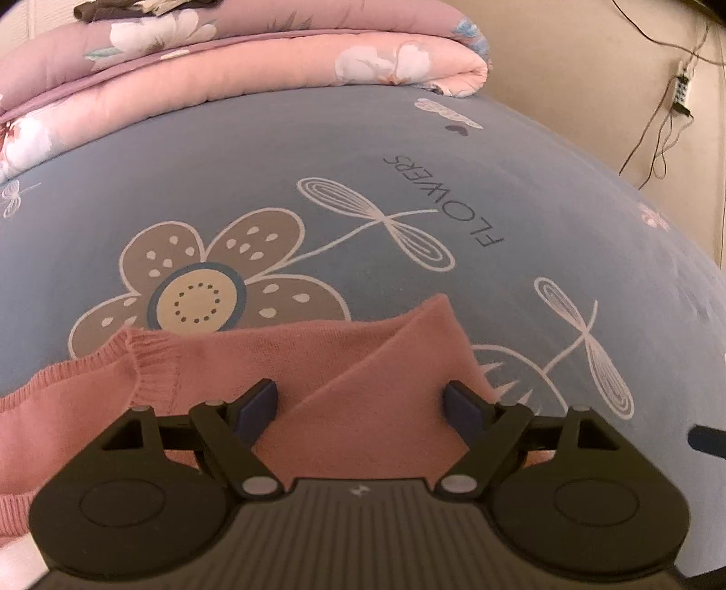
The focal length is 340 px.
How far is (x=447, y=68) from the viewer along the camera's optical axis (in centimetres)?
55.0

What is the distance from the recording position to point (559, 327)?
0.207m

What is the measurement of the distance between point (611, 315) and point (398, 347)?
0.665 feet

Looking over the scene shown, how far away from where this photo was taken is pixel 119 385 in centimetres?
14.0

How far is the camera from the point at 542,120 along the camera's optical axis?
40.81 inches

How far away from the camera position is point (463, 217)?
272 millimetres

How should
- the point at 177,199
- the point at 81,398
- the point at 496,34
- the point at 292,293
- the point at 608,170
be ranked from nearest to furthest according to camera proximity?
the point at 81,398
the point at 292,293
the point at 177,199
the point at 608,170
the point at 496,34

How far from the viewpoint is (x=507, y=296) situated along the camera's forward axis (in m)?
0.218

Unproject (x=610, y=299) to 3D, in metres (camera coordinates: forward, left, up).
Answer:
(0.236, -0.218, 0.006)

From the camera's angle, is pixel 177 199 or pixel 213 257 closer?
pixel 213 257

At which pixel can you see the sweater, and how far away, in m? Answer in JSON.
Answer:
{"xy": [363, 386], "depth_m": 0.149}

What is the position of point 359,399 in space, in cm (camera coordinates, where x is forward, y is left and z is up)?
(14.6, 0.0, -4.1)

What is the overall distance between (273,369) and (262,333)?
23 millimetres

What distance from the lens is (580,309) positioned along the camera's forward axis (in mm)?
222

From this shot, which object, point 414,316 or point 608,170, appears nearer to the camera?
point 414,316

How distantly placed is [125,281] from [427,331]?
0.198 m

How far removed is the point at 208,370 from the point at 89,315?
0.356ft

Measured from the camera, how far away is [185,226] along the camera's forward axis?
9.05 inches
